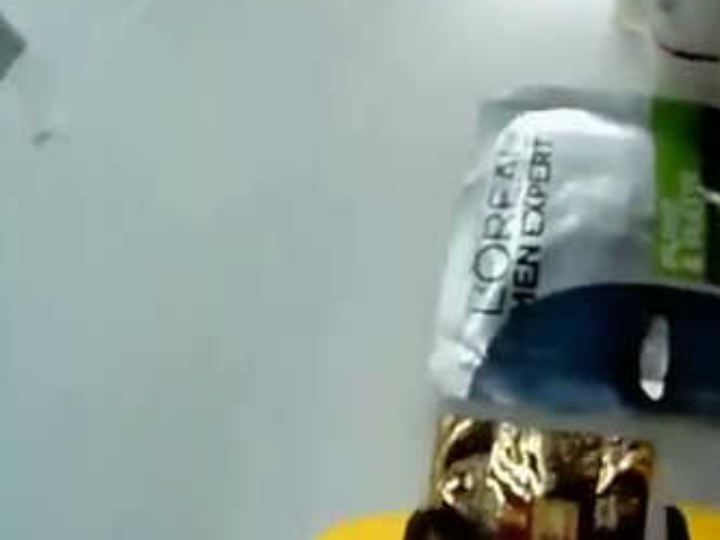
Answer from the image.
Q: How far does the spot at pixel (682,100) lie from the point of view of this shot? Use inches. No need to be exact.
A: Depth: 5 in.
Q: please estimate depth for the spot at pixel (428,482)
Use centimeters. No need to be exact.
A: Estimated at 12 cm.
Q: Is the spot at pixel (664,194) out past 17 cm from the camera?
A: No.
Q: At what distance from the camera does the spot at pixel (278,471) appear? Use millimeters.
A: Looks like 142 mm.
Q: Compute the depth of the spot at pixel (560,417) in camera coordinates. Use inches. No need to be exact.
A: Around 4 in.
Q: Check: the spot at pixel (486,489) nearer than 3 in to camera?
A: No.
